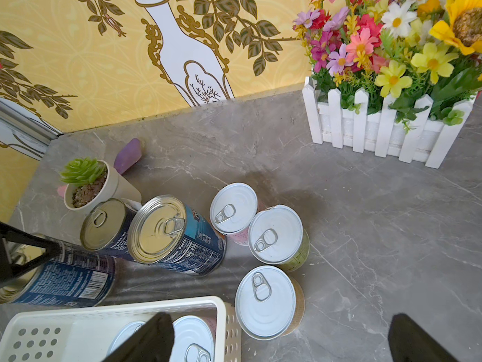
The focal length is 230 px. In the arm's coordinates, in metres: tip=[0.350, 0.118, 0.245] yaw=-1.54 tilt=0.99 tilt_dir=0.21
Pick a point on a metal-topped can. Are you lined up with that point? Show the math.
Metal-topped can: at (174, 240)
Going straight down, the gripper lands at: (325, 328)
Gap right in the picture ≈ -0.166 m
Gap up in the picture ≈ 0.088 m
Picture right, in the arm's axes = (cos(yaw), sin(yaw)) = (cos(-1.54), sin(-1.54)) = (0.031, -1.000)
Picture up, in the arm's axes = (-sin(yaw), cos(yaw)) = (1.000, 0.031)
Move = gap right × picture right + gap up × picture up = -0.166 × (0.031, -1.000) + 0.088 × (1.000, 0.031) = (0.083, 0.169) m
Target = tip + move = (0.350, 0.118) + (0.083, 0.169) = (0.433, 0.287) m
Distance to move = √(0.083² + 0.169²) = 0.188 m
Lined up (within 0.02 m)? 0.188 ≥ 0.02, so no
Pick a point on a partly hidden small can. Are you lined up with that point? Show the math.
Partly hidden small can: at (279, 242)
Going straight down, the gripper lands at: (325, 328)
Gap right in the picture ≈ -0.044 m
Gap up in the picture ≈ 0.091 m
Picture right, in the arm's axes = (cos(yaw), sin(yaw)) = (cos(-1.54), sin(-1.54)) = (0.031, -1.000)
Picture up, in the arm's axes = (-sin(yaw), cos(yaw)) = (1.000, 0.031)
Move = gap right × picture right + gap up × picture up = -0.044 × (0.031, -1.000) + 0.091 × (1.000, 0.031) = (0.090, 0.047) m
Target = tip + move = (0.350, 0.118) + (0.090, 0.047) = (0.440, 0.165) m
Distance to move = √(0.090² + 0.047²) = 0.102 m
Lined up (within 0.02 m)? 0.102 ≥ 0.02, so no
